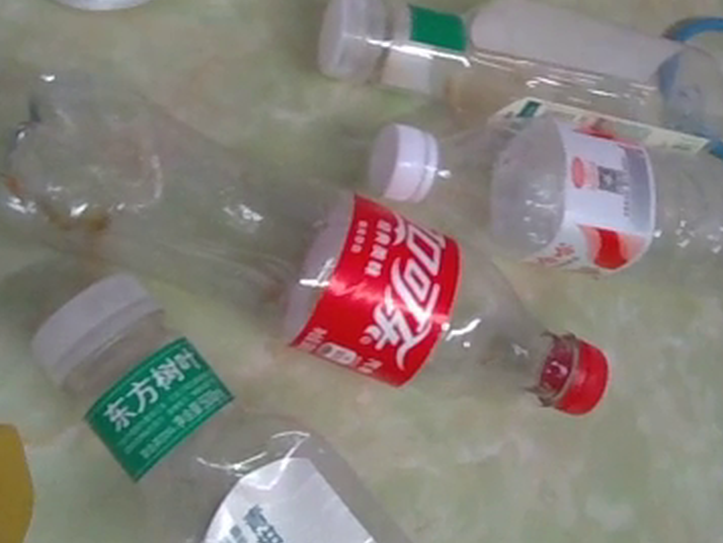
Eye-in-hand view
<question>Now find how far the green-and-white label seen at (173, 392) is from the red label seen at (379, 321). Give it in inches. Round it.</question>
<answer>3 in.</answer>
<question>Tell me the width of the red label seen at (379, 321) in the real world. Give it in inches. Round it.</question>
<answer>2 in.</answer>
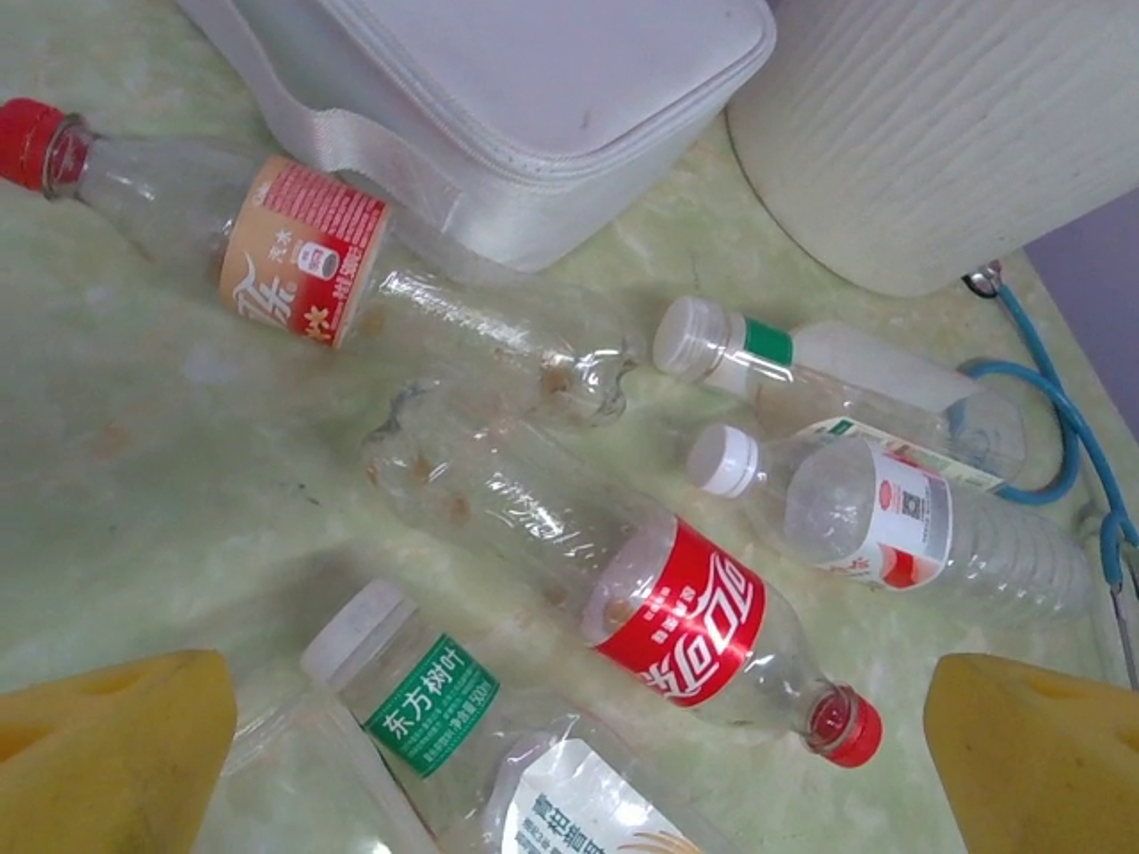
<question>Tell me the width of the white-capped bottle seen at (848, 507) in the real world. Give it in inches. Round it.</question>
<answer>2 in.</answer>
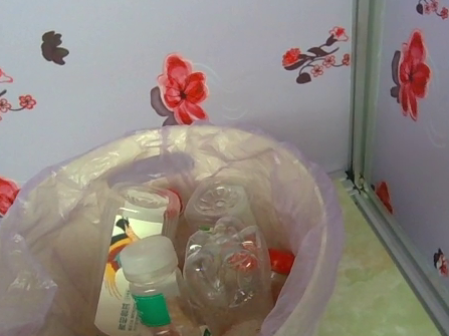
<question>Tell me the width of the green-and-white label seen at (151, 307) in the real world. Give it in inches. Round it.</question>
<answer>1 in.</answer>
